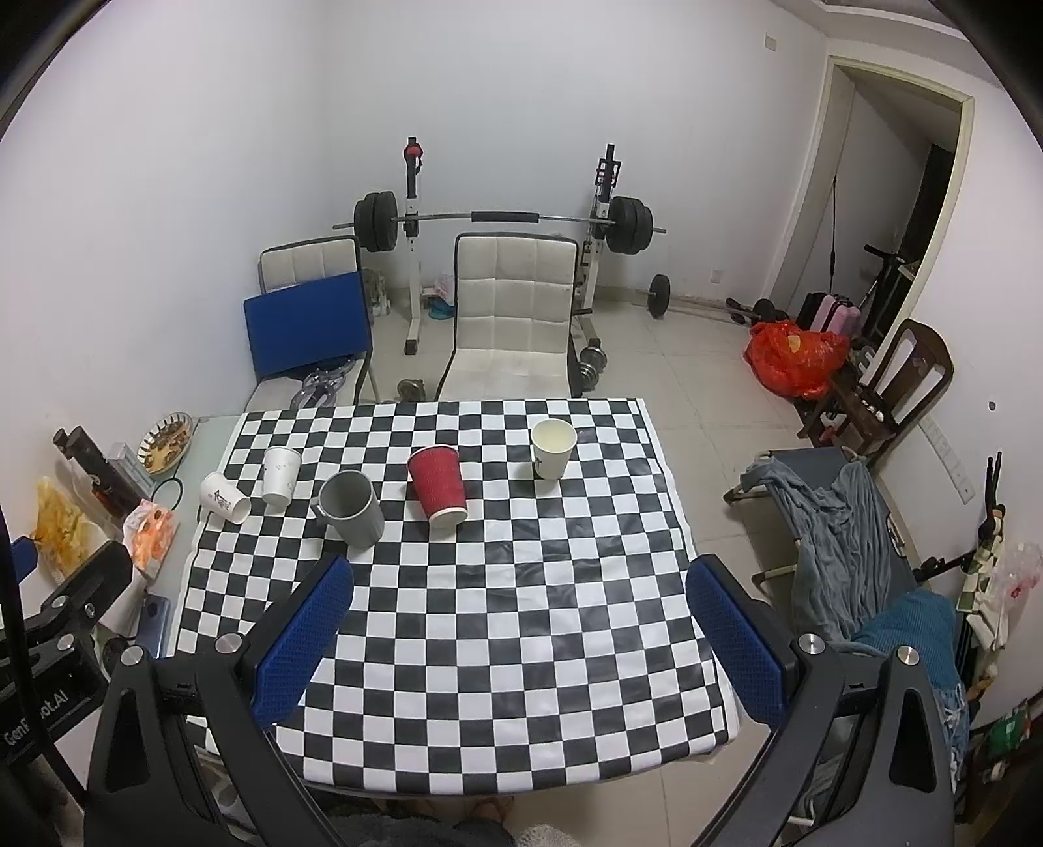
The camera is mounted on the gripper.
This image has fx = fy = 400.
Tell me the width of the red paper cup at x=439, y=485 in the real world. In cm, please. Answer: Roughly 7.4 cm.
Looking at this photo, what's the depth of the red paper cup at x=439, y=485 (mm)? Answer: Estimated at 579 mm.
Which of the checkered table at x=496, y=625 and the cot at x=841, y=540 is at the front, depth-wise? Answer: Pretty sure it's the checkered table.
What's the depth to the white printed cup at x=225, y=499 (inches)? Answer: Close to 21.1 in.
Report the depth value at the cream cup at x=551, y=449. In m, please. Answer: Its depth is about 0.618 m.
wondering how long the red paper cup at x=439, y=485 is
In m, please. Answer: Probably 0.136 m.
